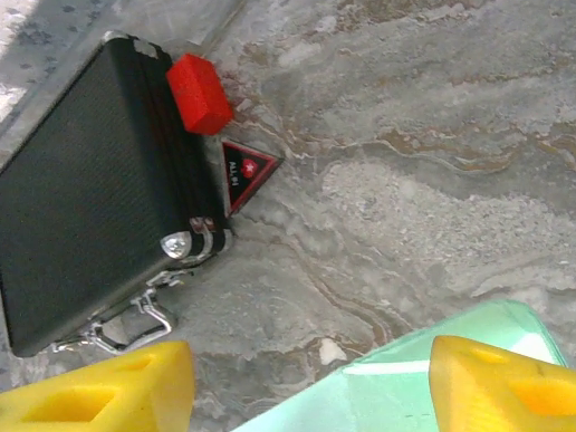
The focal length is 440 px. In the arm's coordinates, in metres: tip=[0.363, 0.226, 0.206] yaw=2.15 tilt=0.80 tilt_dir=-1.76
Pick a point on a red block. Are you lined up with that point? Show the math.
Red block: at (192, 78)
Spot straight below the gripper: (511, 278)
Gap right in the picture: about -0.222 m
Gap up in the picture: about 0.154 m
Picture right, in the arm's axes = (cos(yaw), sin(yaw)) = (cos(2.15), sin(2.15)) = (-0.547, 0.837)
Picture up, in the arm's axes = (-sin(yaw), cos(yaw)) = (-0.837, -0.547)
Move = gap right * picture right + gap up * picture up = -0.222 * (-0.547, 0.837) + 0.154 * (-0.837, -0.547) = (-0.007, -0.270) m
Goal = tip + move = (0.363, 0.226) + (-0.007, -0.270) = (0.356, -0.044) m
Length of the move = sqrt((-0.007)^2 + (-0.270)^2) = 0.270 m
Lined up (within 0.02 m)? 0.270 >= 0.02, so no
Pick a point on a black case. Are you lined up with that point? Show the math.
Black case: at (103, 207)
Spot straight below the gripper: (511, 278)
Gap right in the picture: about -0.290 m
Gap up in the picture: about 0.052 m
Picture right, in the arm's axes = (cos(yaw), sin(yaw)) = (cos(2.15), sin(2.15)) = (-0.547, 0.837)
Picture up, in the arm's axes = (-sin(yaw), cos(yaw)) = (-0.837, -0.547)
Move = gap right * picture right + gap up * picture up = -0.290 * (-0.547, 0.837) + 0.052 * (-0.837, -0.547) = (0.115, -0.271) m
Goal = tip + move = (0.363, 0.226) + (0.115, -0.271) = (0.478, -0.045) m
Length of the move = sqrt(0.115^2 + (-0.271)^2) = 0.294 m
Lined up (within 0.02 m)? 0.294 >= 0.02, so no
